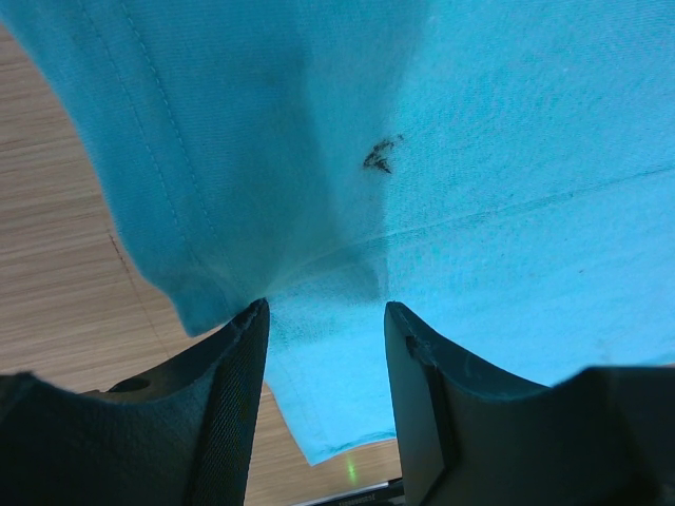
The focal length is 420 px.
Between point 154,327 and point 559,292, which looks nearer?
point 154,327

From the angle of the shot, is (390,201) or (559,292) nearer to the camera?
(390,201)

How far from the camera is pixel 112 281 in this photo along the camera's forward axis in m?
0.130

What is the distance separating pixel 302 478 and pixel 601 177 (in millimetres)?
285

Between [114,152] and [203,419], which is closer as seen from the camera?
[203,419]

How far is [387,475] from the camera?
13.89 inches

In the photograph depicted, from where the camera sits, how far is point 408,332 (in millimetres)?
108

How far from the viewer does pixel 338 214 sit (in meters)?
0.125

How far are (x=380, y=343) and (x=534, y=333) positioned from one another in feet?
0.271

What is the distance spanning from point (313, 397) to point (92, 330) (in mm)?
113

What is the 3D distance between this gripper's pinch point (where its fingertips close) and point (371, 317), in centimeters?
2.9

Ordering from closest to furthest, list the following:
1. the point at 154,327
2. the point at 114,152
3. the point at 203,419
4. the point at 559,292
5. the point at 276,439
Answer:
the point at 203,419 < the point at 114,152 < the point at 154,327 < the point at 559,292 < the point at 276,439

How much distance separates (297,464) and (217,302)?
19.4 centimetres

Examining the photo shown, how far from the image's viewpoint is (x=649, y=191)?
5.74 inches

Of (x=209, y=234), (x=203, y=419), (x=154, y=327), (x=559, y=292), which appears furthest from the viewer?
(x=559, y=292)

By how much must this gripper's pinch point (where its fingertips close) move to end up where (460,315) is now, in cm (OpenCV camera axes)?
(5.7, 0.8, 3.3)

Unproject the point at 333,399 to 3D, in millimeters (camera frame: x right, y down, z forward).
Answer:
(-2, 76, 220)

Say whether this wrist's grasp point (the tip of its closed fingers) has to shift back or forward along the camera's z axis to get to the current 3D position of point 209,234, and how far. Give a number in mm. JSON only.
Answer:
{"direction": "back", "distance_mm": 29}

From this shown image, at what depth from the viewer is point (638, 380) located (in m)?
0.034

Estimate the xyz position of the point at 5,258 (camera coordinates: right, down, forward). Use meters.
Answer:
(-0.094, 0.001, 0.115)

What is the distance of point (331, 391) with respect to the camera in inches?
8.39

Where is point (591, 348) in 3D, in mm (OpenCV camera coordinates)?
(143, 53, 232)

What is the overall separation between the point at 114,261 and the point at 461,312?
13.5cm

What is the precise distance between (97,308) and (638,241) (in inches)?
8.13

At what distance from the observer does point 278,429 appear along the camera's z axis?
23.7 cm

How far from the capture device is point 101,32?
8.2 centimetres

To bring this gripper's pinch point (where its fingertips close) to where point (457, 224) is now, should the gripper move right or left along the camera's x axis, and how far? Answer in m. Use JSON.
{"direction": "right", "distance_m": 0.043}
